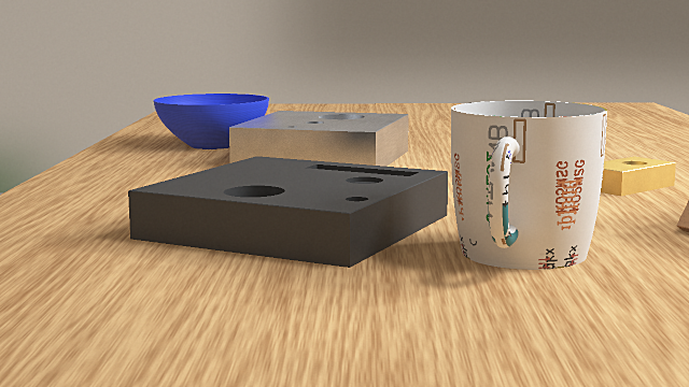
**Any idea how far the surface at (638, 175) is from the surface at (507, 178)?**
28.3 centimeters.

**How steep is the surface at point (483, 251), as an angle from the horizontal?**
78 degrees.

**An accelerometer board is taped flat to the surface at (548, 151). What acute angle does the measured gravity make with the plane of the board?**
1 degree.

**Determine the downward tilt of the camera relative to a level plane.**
11 degrees.

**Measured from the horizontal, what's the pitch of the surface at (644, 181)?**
90 degrees.

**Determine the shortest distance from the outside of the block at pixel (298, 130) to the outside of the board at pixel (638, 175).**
16.9 centimeters.

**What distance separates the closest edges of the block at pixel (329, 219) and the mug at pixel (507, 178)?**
3.5 centimeters.

